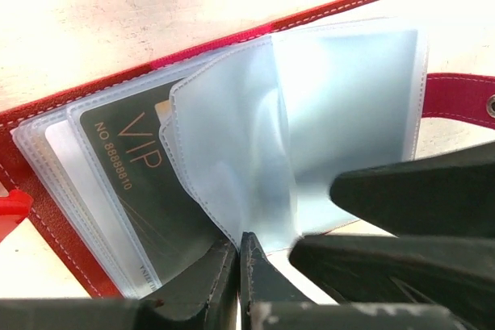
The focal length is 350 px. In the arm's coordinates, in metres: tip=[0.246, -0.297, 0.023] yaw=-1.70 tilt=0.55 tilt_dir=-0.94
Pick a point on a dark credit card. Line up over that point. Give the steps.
Dark credit card: pixel (177, 231)
Going straight down, the gripper lands at: (229, 221)
Error right in the image ≈ -0.025 m
Error up in the image ≈ 0.003 m
Image right, in the arm's axes = (cos(yaw), sin(yaw)) = (cos(-1.70), sin(-1.70)) = (-0.129, -0.992)
Image up, in the arm's axes = (-sin(yaw), cos(yaw)) = (0.992, -0.129)
Move = error right · image right + error up · image up = -0.025 · (-0.129, -0.992) + 0.003 · (0.992, -0.129) = (0.006, 0.024) m
Target = tip + move = (0.246, -0.297) + (0.006, 0.024) = (0.252, -0.273) m
Length of the move = √(0.006² + 0.024²) = 0.025 m
Lined up before moving (within 0.02 m)? 0.025 ≥ 0.02, so no
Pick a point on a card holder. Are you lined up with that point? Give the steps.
Card holder: pixel (115, 252)
Going straight down, the gripper lands at: (229, 221)
Error right in the image ≈ -0.050 m
Error up in the image ≈ -0.002 m
Image right, in the arm's axes = (cos(yaw), sin(yaw)) = (cos(-1.70), sin(-1.70)) = (-0.129, -0.992)
Image up, in the arm's axes = (-sin(yaw), cos(yaw)) = (0.992, -0.129)
Move = error right · image right + error up · image up = -0.050 · (-0.129, -0.992) + (-0.002) · (0.992, -0.129) = (0.004, 0.050) m
Target = tip + move = (0.246, -0.297) + (0.004, 0.050) = (0.250, -0.247) m
Length of the move = √(0.004² + 0.050²) = 0.050 m
Lined up (within 0.02 m)? 0.050 ≥ 0.02, so no
